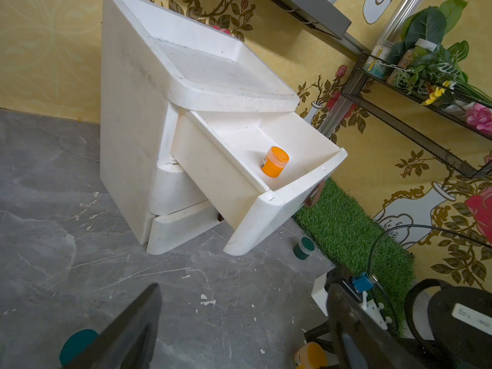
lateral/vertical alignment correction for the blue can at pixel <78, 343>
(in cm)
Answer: left: 15.8cm, then down: 13.6cm
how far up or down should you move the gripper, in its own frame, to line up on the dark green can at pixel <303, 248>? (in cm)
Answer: down: 23.1cm
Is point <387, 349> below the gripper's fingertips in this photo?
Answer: yes
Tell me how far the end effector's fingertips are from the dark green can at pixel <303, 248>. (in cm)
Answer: 37.4cm
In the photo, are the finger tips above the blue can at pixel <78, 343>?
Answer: yes
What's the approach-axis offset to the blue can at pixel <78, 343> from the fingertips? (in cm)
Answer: 4.8cm
